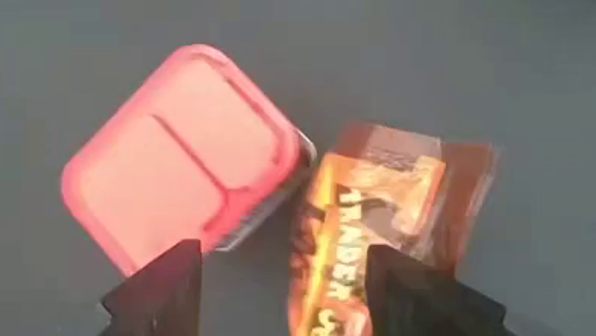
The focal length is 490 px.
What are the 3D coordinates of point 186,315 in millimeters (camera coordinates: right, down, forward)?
(-19, 25, 82)

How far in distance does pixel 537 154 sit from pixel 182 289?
0.584 feet

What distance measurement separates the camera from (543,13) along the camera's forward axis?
0.702ft

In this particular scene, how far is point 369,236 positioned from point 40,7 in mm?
214

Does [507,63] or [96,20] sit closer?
[507,63]

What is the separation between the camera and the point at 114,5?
23.4 centimetres

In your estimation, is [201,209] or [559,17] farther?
[559,17]

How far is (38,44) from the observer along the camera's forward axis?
0.238 meters

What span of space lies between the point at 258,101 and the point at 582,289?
0.156 meters

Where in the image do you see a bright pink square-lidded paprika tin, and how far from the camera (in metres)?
[182, 159], 0.141 metres

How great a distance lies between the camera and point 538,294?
0.211m

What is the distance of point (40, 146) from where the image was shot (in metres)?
0.237

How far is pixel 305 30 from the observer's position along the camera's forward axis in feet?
0.736

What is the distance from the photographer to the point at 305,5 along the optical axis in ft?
0.737

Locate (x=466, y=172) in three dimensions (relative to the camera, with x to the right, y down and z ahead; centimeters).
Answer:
(3.7, 0.1, 11.6)

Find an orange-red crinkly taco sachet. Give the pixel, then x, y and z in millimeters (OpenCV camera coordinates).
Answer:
[357,272], at (13, 25, 118)

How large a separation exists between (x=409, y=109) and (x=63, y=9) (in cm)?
17.5

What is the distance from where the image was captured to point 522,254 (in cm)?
21.2

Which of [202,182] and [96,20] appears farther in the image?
[96,20]
